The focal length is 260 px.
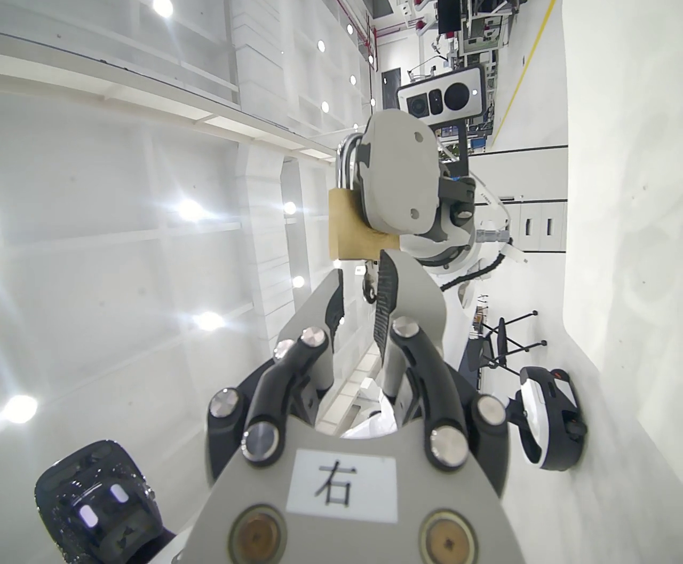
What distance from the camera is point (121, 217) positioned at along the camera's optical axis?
2560 mm

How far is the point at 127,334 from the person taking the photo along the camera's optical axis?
2.709 m

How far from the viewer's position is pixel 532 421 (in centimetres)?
149.9

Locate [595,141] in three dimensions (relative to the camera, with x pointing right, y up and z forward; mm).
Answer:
(362, 184, 345)

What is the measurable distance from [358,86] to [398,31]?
1.545 metres

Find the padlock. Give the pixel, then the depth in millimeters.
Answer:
[348,229], 114 millimeters

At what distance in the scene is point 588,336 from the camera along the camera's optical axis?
1.263 feet

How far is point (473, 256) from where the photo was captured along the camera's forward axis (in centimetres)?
23.0

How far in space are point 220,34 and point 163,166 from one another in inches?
76.83

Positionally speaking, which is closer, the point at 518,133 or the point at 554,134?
the point at 554,134

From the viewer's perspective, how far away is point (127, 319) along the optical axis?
2.708 m

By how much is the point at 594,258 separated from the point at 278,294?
4027mm

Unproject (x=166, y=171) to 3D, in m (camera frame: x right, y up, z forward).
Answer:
(-2.091, 1.147, 2.882)

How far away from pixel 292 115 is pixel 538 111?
3345 mm

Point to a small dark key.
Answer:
[368,286]

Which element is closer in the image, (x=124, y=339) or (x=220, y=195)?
(x=124, y=339)

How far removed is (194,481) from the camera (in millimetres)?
3252

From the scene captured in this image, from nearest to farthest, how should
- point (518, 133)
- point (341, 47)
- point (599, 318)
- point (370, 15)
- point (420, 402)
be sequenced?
point (420, 402) < point (599, 318) < point (518, 133) < point (341, 47) < point (370, 15)

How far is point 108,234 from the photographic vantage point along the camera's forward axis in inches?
97.51
